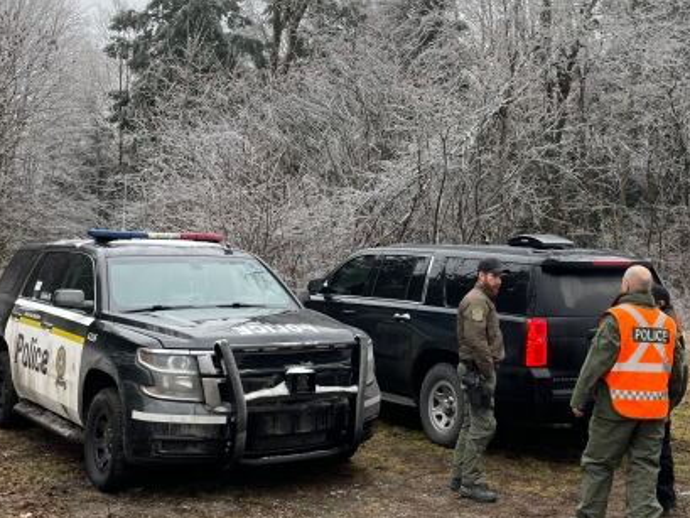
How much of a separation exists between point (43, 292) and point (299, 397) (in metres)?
3.05

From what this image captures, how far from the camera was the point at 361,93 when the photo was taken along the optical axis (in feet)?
62.4

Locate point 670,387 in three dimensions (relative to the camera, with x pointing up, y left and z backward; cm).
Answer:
(-84, -211, -583)

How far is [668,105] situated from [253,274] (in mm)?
13389

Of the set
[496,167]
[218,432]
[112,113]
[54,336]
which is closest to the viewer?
[218,432]

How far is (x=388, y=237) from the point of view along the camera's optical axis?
17042mm

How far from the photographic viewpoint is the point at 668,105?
18701mm

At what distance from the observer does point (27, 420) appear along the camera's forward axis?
9.10 metres

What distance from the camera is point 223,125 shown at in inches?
766

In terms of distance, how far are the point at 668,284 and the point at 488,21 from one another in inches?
278

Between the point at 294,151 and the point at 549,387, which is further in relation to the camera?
the point at 294,151

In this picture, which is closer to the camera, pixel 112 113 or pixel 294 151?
pixel 294 151

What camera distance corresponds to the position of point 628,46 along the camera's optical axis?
18.1 metres

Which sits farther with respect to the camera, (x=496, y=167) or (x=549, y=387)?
(x=496, y=167)

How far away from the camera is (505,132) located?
707 inches

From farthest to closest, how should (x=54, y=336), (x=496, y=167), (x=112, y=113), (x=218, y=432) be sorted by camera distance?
1. (x=112, y=113)
2. (x=496, y=167)
3. (x=54, y=336)
4. (x=218, y=432)

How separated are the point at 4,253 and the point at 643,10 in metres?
16.8

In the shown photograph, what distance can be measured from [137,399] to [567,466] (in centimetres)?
357

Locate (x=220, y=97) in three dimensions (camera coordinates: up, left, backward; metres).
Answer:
(3.64, 2.76, -21.11)

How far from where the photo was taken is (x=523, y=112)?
59.4 ft

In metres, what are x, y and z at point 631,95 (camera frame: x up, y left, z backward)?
(3.44, -6.02, -18.77)

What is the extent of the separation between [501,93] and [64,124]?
16.6 m

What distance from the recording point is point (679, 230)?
779 inches
